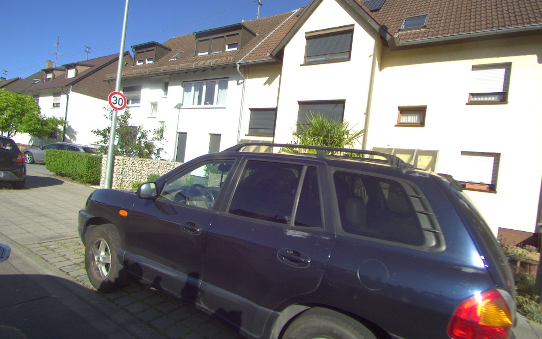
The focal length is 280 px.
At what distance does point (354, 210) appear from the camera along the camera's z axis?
6.43 feet

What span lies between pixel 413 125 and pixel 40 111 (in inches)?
1184

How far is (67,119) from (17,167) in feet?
66.4

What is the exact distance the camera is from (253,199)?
2124mm

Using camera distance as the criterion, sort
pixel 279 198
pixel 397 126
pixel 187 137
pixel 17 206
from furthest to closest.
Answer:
pixel 187 137 > pixel 397 126 > pixel 17 206 > pixel 279 198

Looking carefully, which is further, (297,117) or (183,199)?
(297,117)

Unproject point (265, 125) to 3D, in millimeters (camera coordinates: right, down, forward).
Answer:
(-342, -2447, 13685)

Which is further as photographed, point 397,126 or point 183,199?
point 397,126

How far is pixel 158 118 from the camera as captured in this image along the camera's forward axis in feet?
59.0

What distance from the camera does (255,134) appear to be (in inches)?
553

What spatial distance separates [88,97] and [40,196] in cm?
2224

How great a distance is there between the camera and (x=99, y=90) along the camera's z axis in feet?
86.4

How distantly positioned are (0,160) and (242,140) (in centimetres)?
889

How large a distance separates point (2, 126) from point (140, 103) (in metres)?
11.6

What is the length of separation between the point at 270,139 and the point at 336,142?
255 inches

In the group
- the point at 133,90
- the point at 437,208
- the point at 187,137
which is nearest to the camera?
the point at 437,208

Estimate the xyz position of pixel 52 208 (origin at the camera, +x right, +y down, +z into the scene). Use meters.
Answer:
(-5.13, 0.70, 6.49)

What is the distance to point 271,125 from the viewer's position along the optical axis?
13.5m

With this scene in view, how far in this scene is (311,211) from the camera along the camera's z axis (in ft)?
11.2

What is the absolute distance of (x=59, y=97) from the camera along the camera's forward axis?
2579cm

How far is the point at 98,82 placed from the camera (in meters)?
26.2

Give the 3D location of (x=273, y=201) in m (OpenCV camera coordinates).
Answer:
(0.01, 0.17, 2.05)

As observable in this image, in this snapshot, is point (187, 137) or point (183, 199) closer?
point (183, 199)
